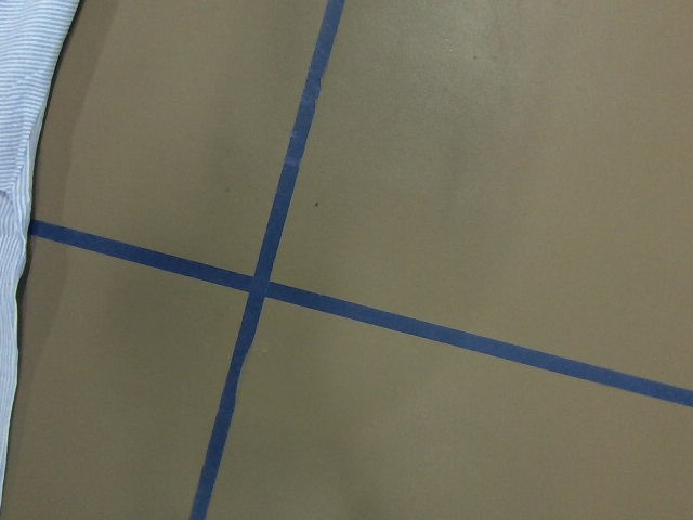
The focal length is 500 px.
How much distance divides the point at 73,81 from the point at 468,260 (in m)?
0.261

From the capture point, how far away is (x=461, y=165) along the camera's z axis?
11.96 inches

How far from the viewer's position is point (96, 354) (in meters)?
0.304

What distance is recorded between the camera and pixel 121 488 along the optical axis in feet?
1.006

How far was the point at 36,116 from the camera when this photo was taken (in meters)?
0.289

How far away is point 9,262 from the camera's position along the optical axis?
29.9cm

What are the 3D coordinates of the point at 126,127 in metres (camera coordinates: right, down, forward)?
(-0.133, -0.079, 0.301)

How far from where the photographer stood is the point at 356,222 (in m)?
0.304

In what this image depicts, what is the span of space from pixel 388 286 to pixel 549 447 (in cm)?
14.1

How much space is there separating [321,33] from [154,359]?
0.222m

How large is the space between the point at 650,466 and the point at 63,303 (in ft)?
1.227

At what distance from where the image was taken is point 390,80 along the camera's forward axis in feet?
0.992

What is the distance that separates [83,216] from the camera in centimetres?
30.2

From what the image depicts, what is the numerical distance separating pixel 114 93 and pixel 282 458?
243 millimetres

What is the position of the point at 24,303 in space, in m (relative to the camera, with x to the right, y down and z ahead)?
(-0.196, 0.028, 0.303)

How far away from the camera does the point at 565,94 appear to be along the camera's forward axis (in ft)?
0.995

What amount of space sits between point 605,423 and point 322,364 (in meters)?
0.179

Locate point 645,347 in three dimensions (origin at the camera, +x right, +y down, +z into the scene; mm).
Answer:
(183, 55, 307)
